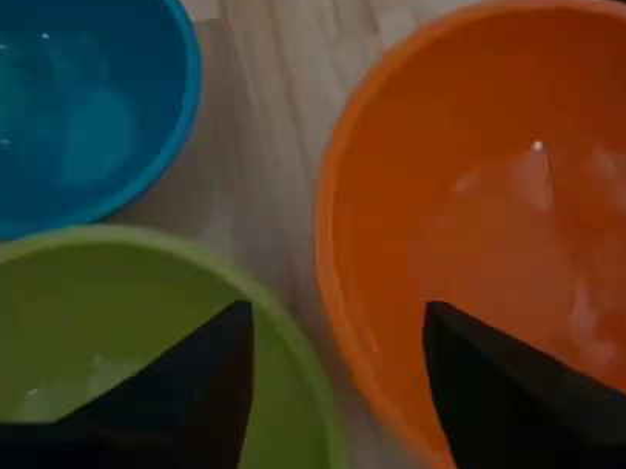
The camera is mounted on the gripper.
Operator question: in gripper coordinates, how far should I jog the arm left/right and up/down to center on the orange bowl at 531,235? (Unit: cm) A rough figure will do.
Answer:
right 13, then down 4
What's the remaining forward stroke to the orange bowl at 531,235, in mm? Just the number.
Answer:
168
